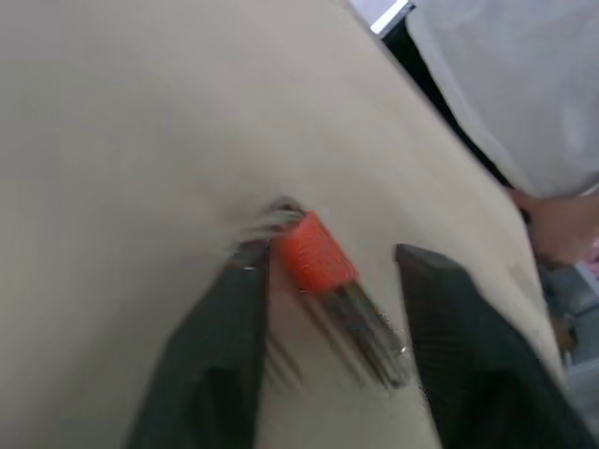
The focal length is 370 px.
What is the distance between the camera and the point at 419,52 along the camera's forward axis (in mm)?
561

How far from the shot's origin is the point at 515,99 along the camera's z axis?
1.665 ft

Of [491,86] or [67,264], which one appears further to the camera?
[491,86]

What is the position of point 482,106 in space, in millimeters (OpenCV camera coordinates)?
(266, -174, 531)

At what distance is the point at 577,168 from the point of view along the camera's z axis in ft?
1.650

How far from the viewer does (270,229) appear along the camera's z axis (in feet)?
0.366

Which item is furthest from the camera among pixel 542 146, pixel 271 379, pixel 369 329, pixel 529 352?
pixel 542 146

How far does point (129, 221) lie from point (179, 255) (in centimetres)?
1.4

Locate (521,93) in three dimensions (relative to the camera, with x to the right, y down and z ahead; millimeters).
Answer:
(305, -183, 502)

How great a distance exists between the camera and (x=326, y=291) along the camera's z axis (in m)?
0.114

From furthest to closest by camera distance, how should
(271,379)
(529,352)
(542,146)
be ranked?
(542,146) > (271,379) > (529,352)

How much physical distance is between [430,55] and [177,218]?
0.573 m

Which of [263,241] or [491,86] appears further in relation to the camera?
[491,86]

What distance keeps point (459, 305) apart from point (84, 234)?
76 millimetres

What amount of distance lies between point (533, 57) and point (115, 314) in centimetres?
59.4

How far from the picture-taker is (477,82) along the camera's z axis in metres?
0.527

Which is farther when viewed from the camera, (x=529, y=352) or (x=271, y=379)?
(x=271, y=379)

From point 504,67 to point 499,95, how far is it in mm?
37

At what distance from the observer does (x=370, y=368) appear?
0.360 feet

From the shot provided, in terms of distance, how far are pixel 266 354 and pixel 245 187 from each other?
52 mm

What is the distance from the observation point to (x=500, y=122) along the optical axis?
20.66 inches

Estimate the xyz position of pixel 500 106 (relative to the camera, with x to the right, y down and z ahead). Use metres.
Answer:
(0.285, -0.171, 0.519)

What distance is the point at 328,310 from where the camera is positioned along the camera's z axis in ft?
0.363
